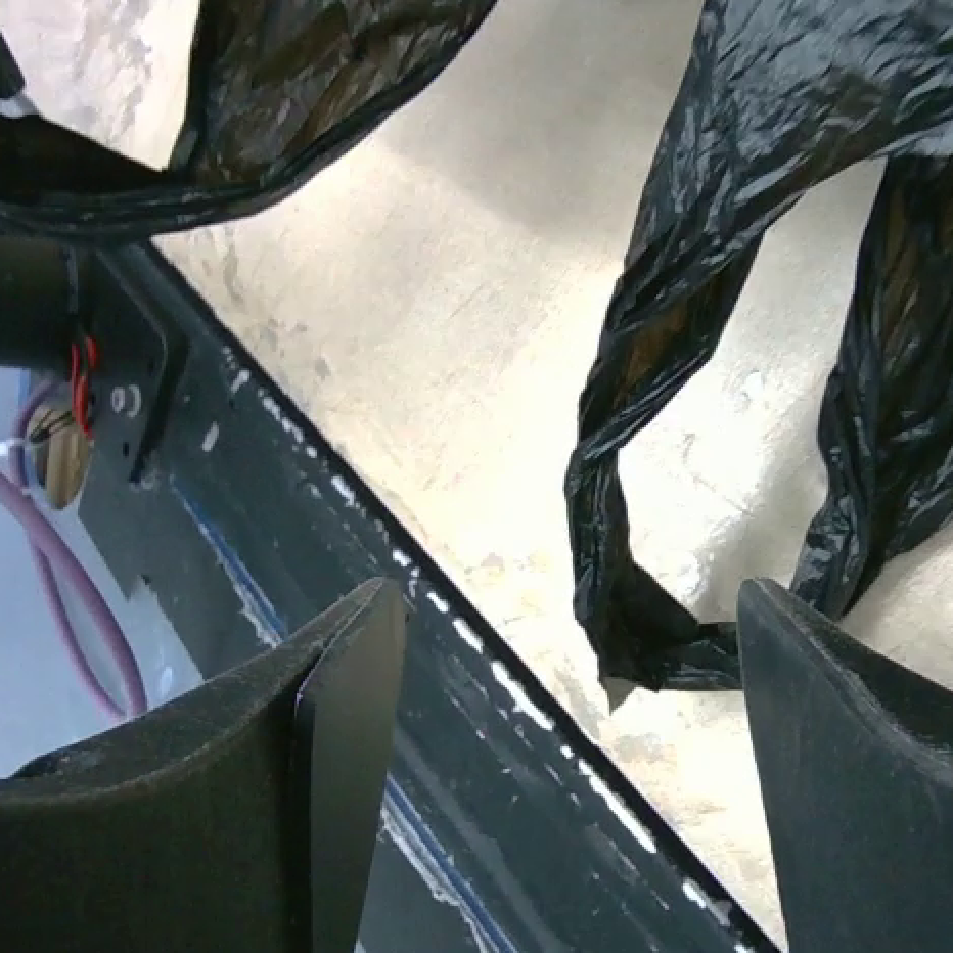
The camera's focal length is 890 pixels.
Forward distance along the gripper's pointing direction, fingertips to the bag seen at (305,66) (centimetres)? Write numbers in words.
Eleven centimetres.
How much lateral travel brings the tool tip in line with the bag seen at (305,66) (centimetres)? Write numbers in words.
Left by six centimetres.
